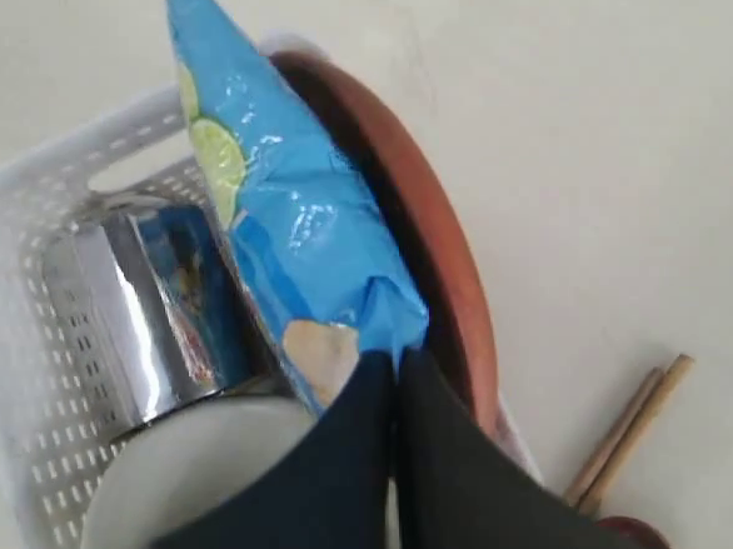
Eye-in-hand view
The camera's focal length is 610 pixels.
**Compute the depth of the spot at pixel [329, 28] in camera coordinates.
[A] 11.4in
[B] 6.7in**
A

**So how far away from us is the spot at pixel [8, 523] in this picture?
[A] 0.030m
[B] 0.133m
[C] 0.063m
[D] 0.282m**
D

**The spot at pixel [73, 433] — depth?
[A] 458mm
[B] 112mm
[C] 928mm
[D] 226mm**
D

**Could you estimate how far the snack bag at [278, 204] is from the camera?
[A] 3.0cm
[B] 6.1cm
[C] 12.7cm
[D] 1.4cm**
C

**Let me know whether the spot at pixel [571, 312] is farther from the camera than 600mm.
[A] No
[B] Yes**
A

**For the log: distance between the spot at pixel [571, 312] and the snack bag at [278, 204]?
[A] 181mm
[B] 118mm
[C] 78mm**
A

